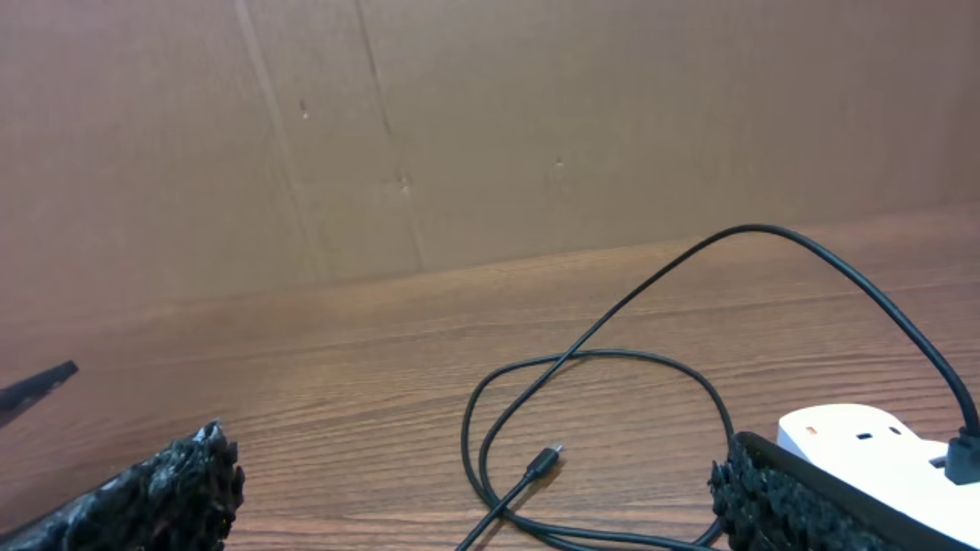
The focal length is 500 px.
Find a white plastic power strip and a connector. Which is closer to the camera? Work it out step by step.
White plastic power strip: pixel (849, 436), depth ≈ 27.4 cm
Connector: pixel (545, 459), depth ≈ 31.8 cm
Compare the depths: 27.4 < 31.8
Answer: white plastic power strip
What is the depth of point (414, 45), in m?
0.553
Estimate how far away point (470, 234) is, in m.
0.637
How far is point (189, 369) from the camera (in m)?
0.542
